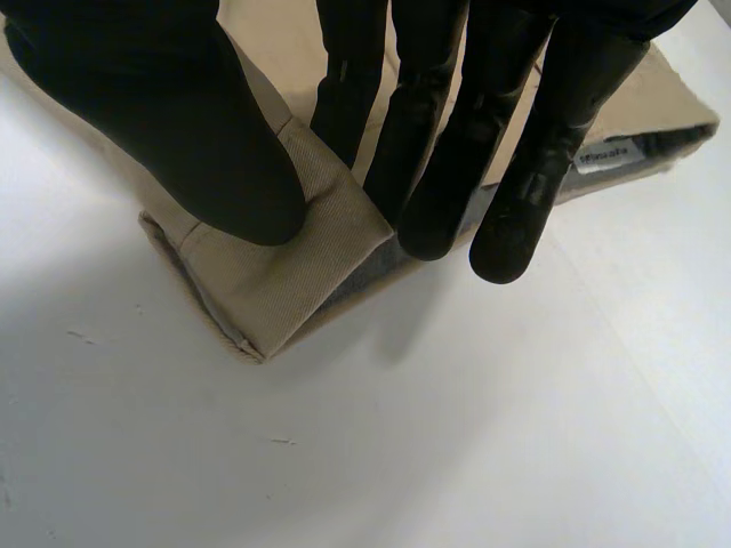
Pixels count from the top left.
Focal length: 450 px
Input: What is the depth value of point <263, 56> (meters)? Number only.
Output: 0.195
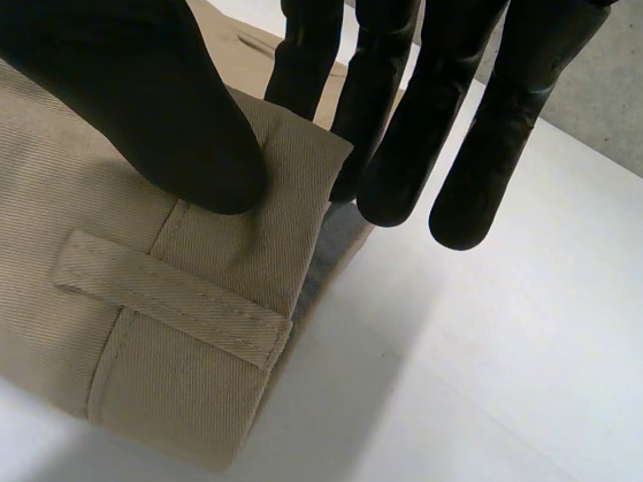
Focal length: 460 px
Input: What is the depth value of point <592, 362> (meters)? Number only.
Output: 0.243
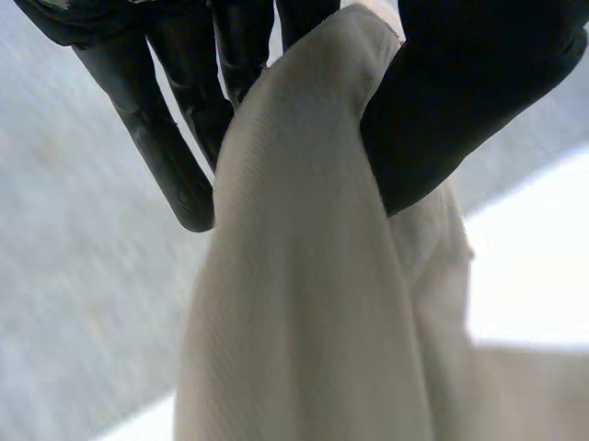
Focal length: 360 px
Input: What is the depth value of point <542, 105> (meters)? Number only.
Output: 0.711
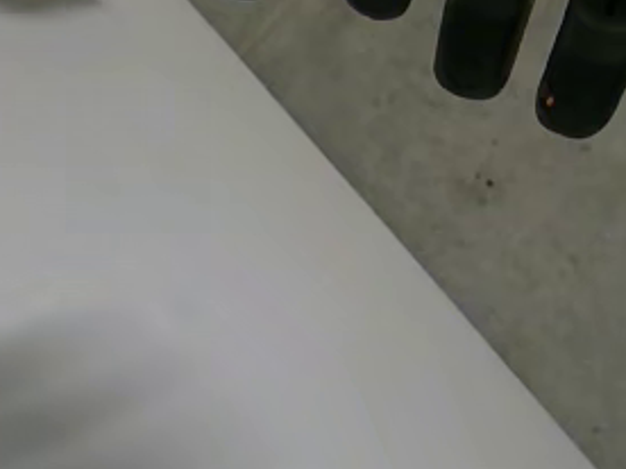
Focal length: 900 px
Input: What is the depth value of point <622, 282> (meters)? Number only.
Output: 0.650
